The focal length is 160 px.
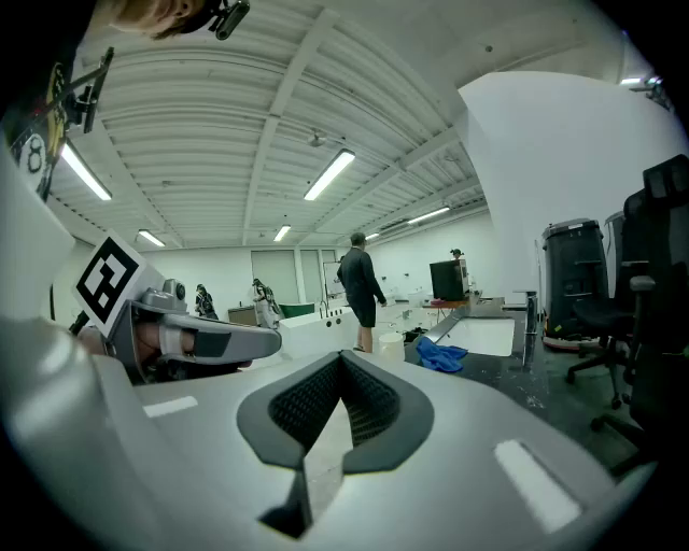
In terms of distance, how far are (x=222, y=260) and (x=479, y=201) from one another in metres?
7.800

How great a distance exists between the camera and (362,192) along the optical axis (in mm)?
2983

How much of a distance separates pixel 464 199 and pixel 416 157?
9.039 feet

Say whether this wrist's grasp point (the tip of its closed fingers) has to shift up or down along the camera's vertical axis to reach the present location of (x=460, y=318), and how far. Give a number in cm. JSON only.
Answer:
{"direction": "down", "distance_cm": 21.3}

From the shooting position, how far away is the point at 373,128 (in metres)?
1.630

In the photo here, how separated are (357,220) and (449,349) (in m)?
4.657

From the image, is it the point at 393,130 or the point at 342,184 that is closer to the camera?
the point at 393,130

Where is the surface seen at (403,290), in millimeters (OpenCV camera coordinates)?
(2267, 668, 5941)

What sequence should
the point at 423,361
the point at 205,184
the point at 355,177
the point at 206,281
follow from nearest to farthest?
the point at 423,361 < the point at 205,184 < the point at 355,177 < the point at 206,281

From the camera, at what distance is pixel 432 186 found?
313.6cm

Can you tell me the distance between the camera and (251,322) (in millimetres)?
4441

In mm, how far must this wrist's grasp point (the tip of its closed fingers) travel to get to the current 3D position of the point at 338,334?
2939

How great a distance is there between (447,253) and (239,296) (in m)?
6.718

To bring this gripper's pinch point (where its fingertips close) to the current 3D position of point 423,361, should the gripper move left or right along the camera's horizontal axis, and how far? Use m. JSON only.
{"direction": "right", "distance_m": 0.274}

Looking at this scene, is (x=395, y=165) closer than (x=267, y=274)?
Yes

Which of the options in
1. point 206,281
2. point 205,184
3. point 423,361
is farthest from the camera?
point 206,281

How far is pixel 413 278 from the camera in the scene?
558.5cm

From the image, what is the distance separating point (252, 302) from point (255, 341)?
222.03 inches

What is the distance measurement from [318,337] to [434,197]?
4.010 m

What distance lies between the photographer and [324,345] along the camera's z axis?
2.690 metres

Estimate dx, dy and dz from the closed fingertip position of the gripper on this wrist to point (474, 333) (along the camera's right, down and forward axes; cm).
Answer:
(63.0, 23.6, 51.9)

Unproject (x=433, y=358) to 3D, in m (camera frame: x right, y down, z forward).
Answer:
(0.289, 0.279, 0.449)

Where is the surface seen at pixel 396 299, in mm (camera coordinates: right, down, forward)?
(2088, 1071, 6151)

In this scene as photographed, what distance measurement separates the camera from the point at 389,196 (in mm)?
3527

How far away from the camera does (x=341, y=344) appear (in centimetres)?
283.9

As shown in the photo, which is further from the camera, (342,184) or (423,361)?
(342,184)

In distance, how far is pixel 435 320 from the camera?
10.877 feet
